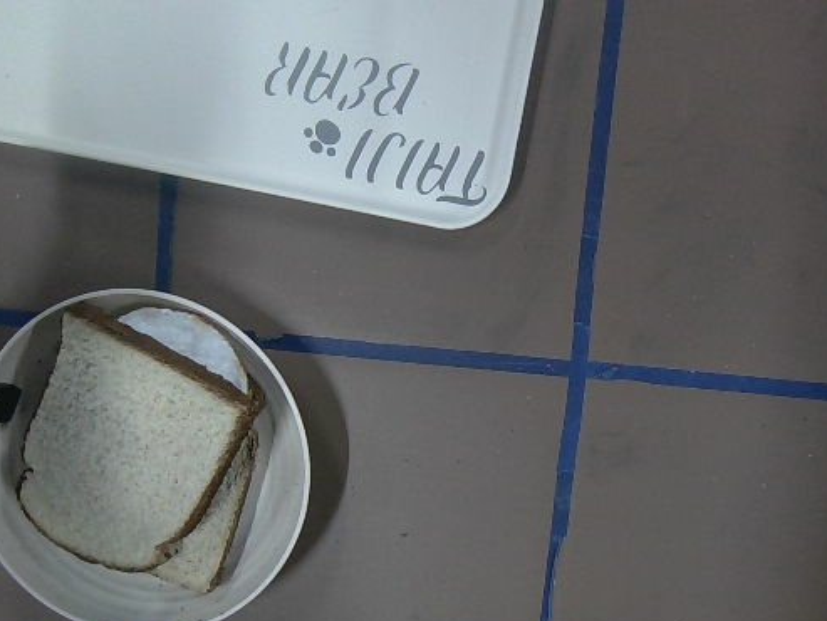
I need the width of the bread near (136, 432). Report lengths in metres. 0.105 m
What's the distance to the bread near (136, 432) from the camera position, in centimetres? 42.0 cm
